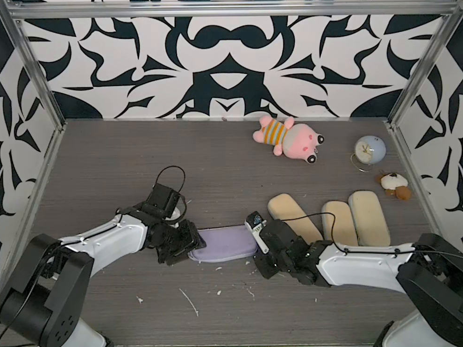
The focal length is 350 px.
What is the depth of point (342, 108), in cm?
124.4
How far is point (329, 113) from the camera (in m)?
1.260
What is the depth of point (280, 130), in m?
1.110
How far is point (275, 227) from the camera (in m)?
0.718
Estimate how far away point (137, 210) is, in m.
0.698
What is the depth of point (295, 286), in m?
0.870
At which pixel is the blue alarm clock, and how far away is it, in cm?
(370, 149), 104.5 cm
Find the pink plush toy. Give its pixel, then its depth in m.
(299, 141), 1.091 m
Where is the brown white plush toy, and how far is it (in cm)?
(394, 184), 103.5 cm
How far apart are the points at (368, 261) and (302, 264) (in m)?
0.141
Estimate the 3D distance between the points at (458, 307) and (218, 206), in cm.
64.3
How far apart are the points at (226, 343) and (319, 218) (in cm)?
39.9
